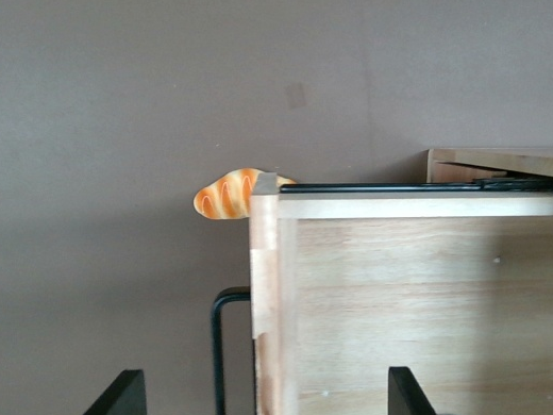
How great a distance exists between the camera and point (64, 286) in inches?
22.63

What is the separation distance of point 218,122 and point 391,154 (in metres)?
0.233

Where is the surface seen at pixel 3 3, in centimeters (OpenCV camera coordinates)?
(-32.5, -24.3, 51.6)

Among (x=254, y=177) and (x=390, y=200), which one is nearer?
(x=390, y=200)

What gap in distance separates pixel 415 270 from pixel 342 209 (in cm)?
12.4

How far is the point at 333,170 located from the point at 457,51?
222mm

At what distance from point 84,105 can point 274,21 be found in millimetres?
263

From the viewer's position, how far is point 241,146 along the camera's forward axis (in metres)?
0.547

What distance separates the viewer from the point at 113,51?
526 mm

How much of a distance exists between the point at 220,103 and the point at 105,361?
1.308 ft

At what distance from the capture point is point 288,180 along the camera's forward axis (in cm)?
54.4

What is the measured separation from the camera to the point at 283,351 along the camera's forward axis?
27.9 cm

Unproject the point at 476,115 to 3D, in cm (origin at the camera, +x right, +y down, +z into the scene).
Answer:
(26.9, -12.4, 54.5)

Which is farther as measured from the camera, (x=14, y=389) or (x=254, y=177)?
(x=14, y=389)

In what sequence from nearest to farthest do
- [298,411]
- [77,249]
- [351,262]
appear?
[351,262], [298,411], [77,249]

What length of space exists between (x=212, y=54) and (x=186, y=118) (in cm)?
8.6

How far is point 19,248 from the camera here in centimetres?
56.5

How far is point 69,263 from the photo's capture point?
0.570 m

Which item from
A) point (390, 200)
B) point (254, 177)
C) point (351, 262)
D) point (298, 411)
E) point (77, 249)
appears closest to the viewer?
point (390, 200)

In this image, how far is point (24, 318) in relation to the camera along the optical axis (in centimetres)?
58.1

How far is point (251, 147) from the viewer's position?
1.797ft

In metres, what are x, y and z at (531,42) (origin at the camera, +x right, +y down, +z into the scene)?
(0.333, -0.216, 0.530)
